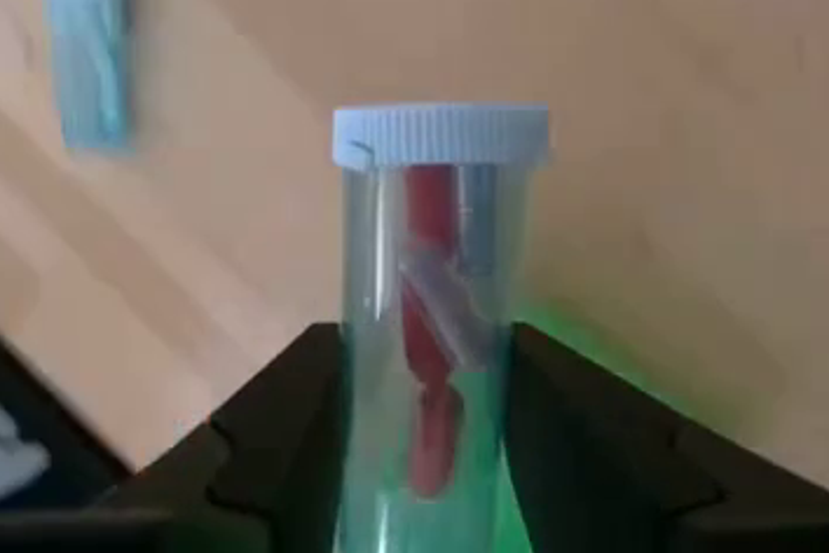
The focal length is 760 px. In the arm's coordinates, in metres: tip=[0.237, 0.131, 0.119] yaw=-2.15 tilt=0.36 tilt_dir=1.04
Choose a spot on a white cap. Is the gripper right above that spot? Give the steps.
White cap: pixel (415, 134)
Where the gripper would land: (431, 356)
Offset right in the picture ≈ -0.001 m
Offset up in the picture ≈ 0.036 m
Picture right, in the arm's axes = (cos(yaw), sin(yaw)) = (cos(-2.15), sin(-2.15)) = (-0.547, -0.837)
Picture up, in the arm's axes = (-sin(yaw), cos(yaw)) = (0.837, -0.547)
Move = offset right × picture right + offset up × picture up = -0.001 × (-0.547, -0.837) + 0.036 × (0.837, -0.547) = (0.031, -0.019) m
Goal = tip + move = (0.237, 0.131) + (0.031, -0.019) = (0.268, 0.112) m
Distance to move = √(0.031² + (-0.019)²) = 0.036 m
Lined up (within 0.02 m)? 0.036 ≥ 0.02, so no
